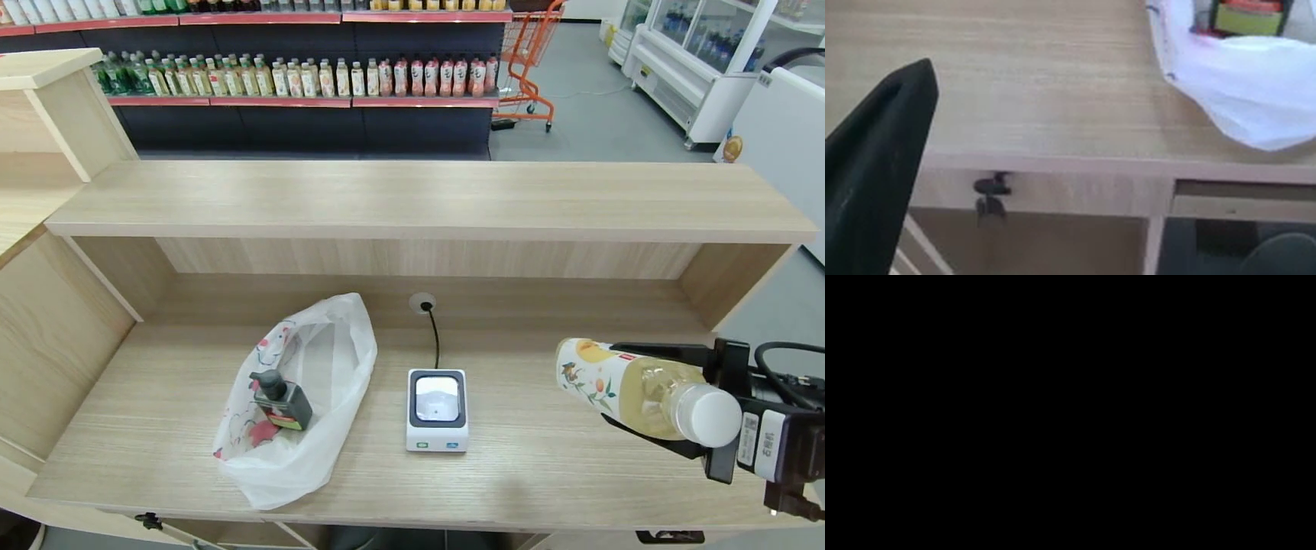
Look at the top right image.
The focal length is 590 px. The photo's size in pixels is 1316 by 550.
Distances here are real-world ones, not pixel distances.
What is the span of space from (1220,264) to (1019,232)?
0.370 meters

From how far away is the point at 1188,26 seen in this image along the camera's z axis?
1.281 feet

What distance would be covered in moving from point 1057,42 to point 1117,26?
0.172ft

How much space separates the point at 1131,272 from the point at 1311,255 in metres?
0.354

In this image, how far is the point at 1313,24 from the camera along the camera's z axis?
49.8 centimetres

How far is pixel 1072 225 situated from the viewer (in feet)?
3.441

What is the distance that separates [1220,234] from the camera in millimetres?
1144

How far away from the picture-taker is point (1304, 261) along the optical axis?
3.608 feet

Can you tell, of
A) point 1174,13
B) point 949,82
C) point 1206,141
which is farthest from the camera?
point 949,82

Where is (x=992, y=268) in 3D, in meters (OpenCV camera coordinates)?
(-0.127, 0.213, 1.014)

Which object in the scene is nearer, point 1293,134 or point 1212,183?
point 1293,134

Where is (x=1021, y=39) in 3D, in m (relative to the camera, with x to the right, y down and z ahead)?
(-0.041, -0.081, 0.505)

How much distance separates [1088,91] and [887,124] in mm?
372

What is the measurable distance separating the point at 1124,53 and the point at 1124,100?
0.047 m

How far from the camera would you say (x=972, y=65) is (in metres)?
0.493

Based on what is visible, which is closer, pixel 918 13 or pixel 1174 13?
pixel 1174 13

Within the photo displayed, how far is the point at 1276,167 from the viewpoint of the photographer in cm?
43.8

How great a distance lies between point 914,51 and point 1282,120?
29.5cm

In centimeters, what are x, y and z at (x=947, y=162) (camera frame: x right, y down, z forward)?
(-9.3, 1.8, 46.7)

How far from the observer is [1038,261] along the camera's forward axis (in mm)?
1018

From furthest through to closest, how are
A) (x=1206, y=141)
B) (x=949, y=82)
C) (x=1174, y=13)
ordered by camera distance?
(x=949, y=82) > (x=1206, y=141) > (x=1174, y=13)

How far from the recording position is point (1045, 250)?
1.026 metres

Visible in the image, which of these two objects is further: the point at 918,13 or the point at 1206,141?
the point at 918,13
